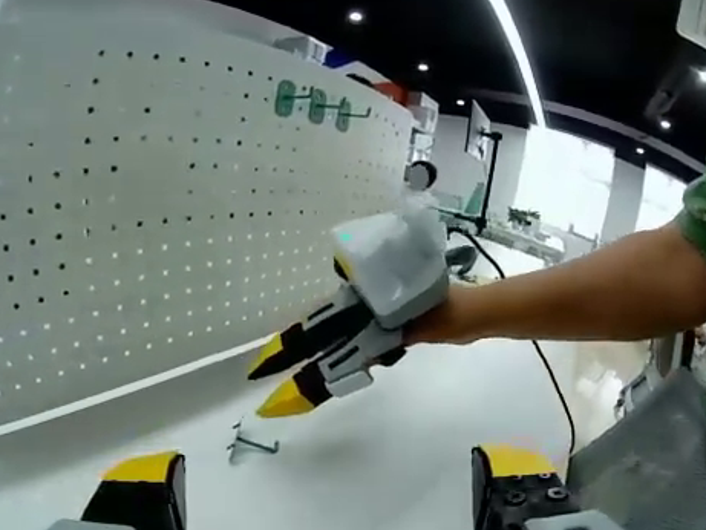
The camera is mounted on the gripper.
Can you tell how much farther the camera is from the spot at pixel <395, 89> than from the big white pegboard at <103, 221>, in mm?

4320 mm

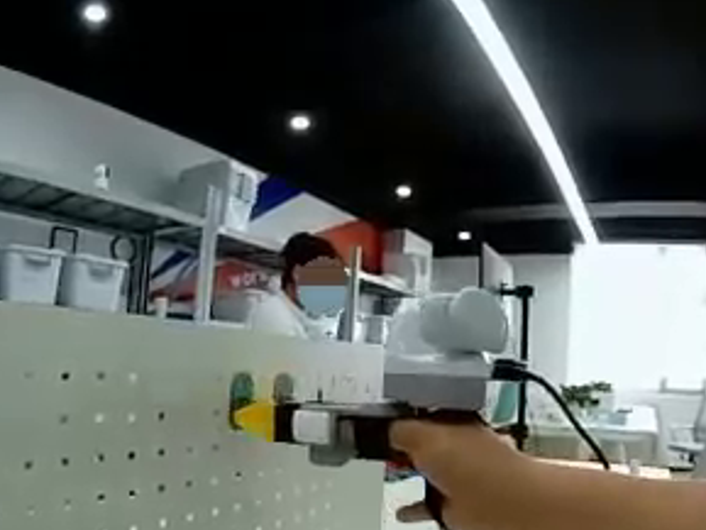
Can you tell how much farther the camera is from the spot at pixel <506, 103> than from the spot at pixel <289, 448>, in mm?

3090 mm

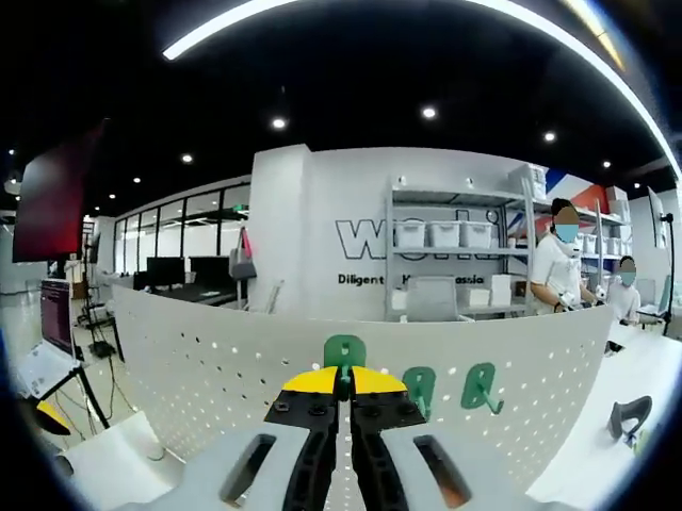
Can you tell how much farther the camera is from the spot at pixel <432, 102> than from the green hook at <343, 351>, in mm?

1816 mm

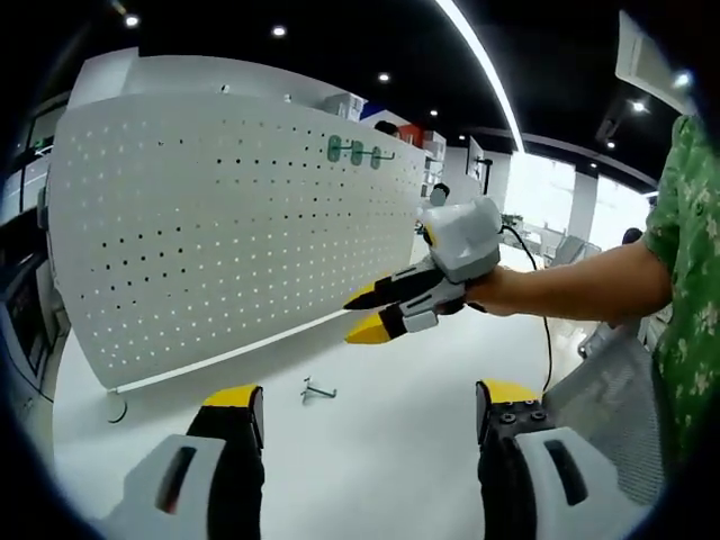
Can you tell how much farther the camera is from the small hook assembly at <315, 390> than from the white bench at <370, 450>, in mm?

71 mm

